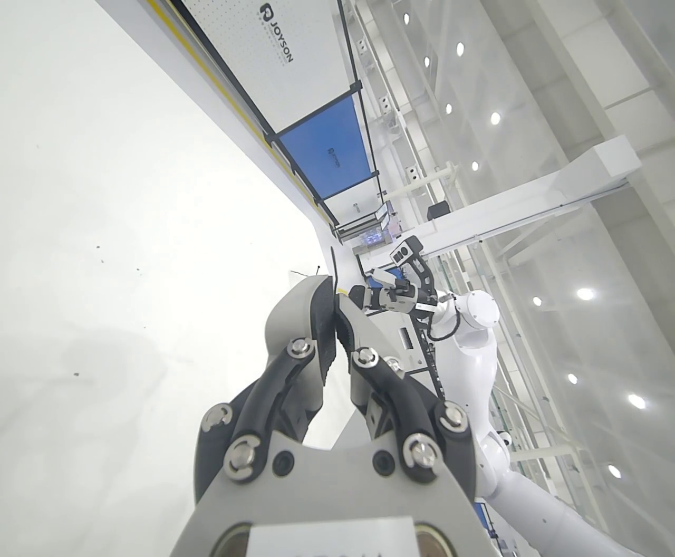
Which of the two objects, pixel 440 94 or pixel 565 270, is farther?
pixel 440 94

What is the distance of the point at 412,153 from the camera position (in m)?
5.02

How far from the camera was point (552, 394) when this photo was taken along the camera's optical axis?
449.9 cm

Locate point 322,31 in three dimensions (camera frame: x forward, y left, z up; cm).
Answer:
(165.4, 8.7, 186.1)

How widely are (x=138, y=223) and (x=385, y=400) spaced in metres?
0.26

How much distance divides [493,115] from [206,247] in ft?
17.33

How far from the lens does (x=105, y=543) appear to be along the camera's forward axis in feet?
0.41

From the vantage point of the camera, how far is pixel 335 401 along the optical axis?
492mm

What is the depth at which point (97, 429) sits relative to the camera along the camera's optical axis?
14.1 centimetres

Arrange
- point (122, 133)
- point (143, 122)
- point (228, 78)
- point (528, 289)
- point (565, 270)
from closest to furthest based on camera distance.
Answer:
point (122, 133)
point (143, 122)
point (228, 78)
point (565, 270)
point (528, 289)

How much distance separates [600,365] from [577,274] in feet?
4.68

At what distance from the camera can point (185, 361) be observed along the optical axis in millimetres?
213

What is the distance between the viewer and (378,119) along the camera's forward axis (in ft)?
16.32

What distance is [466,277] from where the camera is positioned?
216.52 inches

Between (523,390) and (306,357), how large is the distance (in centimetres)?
663.0

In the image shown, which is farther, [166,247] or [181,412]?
[166,247]

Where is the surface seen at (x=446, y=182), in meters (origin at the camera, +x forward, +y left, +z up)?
(5.101, -2.415, 2.401)
